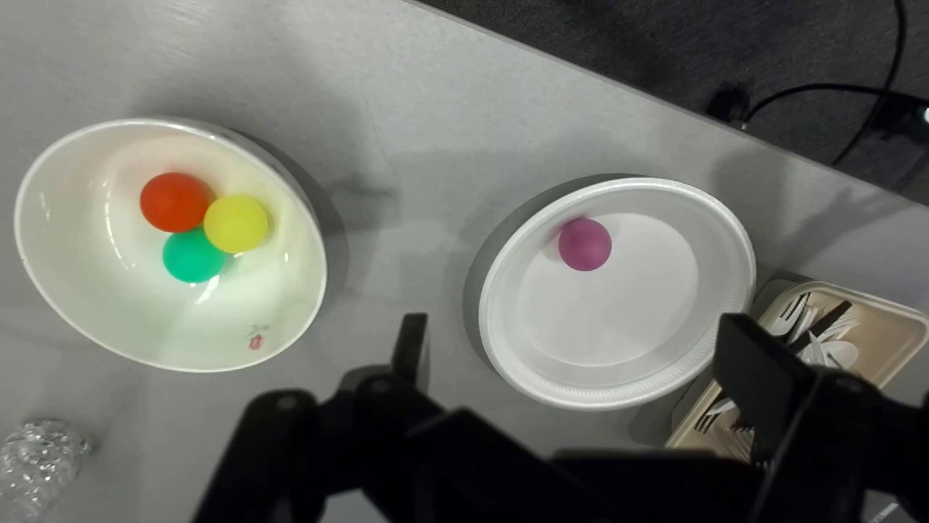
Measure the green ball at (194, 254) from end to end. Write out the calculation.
True size ≈ 3.3 cm
Edge pixels: (171, 275), (209, 241)
Apparent size = √((209 - 171)² + (275 - 241)²) = 51 px
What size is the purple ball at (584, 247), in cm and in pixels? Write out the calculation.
True size ≈ 4.0 cm
Edge pixels: (584, 218), (584, 271)
Apparent size = 271 - 218 = 53 px
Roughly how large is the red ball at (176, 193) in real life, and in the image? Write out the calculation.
True size ≈ 3.8 cm
Edge pixels: (162, 229), (185, 174)
Apparent size = √((185 - 162)² + (229 - 174)²) = 60 px
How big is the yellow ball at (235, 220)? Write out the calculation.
True size ≈ 3.9 cm
Edge pixels: (235, 195), (235, 252)
Apparent size = 252 - 195 = 57 px
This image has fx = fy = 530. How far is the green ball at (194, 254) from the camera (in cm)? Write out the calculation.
Depth = focal length · true size / apparent size = 530 · 3.3 / 51 = 34.3 cm
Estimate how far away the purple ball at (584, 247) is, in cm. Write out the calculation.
Depth = focal length · true size / apparent size = 530 · 4.0 / 53 = 40.0 cm
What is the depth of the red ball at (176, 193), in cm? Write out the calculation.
Depth = focal length · true size / apparent size = 530 · 3.8 / 60 = 33.6 cm
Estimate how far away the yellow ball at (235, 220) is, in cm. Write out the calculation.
Depth = focal length · true size / apparent size = 530 · 3.9 / 57 = 36.3 cm
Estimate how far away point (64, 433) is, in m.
0.476
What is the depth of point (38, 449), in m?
0.459
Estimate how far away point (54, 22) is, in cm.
32.1
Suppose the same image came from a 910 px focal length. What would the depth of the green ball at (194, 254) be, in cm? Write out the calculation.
Depth = focal length · true size / apparent size = 910 · 3.3 / 51 = 58.9 cm
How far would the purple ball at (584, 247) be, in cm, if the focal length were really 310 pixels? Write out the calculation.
Depth = focal length · true size / apparent size = 310 · 4.0 / 53 = 23.4 cm
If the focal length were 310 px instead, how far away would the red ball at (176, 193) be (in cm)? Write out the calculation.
Depth = focal length · true size / apparent size = 310 · 3.8 / 60 = 19.6 cm
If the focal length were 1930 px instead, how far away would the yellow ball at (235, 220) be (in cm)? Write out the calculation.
Depth = focal length · true size / apparent size = 1930 · 3.9 / 57 = 132.1 cm
